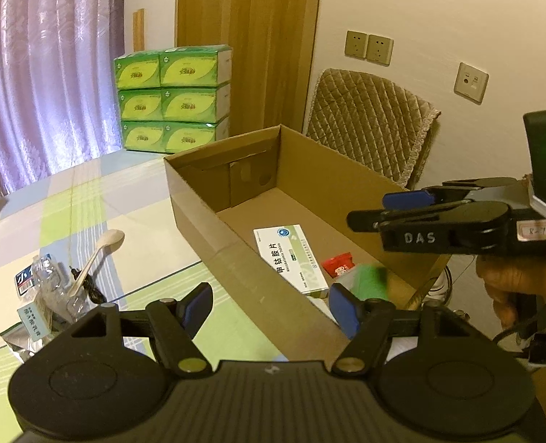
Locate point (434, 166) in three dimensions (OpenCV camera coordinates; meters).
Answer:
(0.467, -0.159, 0.669)

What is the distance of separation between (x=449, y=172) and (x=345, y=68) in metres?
0.469

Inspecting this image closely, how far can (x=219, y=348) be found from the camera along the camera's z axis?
0.277 meters

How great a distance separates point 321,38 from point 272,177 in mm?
649

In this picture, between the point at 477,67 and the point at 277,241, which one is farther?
the point at 477,67

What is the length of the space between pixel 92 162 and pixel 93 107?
2.846 feet

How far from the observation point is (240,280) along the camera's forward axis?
273 millimetres

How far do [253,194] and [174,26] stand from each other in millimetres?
504

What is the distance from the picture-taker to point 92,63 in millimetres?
960

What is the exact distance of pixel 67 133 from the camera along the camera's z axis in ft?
3.586

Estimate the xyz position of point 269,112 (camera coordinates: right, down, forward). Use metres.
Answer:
(-0.014, -0.376, 0.879)

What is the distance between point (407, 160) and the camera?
2.133ft

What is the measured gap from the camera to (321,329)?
183 millimetres

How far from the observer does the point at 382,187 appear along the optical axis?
337mm

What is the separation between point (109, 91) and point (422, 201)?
1506 millimetres

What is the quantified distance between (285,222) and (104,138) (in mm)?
1348

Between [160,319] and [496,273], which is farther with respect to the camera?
[496,273]

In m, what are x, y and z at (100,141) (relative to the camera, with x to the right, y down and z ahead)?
(-0.975, -0.452, 1.253)

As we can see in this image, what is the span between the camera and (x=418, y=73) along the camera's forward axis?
58.7 cm

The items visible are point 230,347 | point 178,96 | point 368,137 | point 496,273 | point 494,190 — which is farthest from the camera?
point 368,137

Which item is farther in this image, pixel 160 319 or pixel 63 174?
pixel 63 174

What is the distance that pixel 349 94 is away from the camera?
742 millimetres

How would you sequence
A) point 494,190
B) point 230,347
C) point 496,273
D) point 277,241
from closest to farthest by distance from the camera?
point 496,273
point 494,190
point 230,347
point 277,241
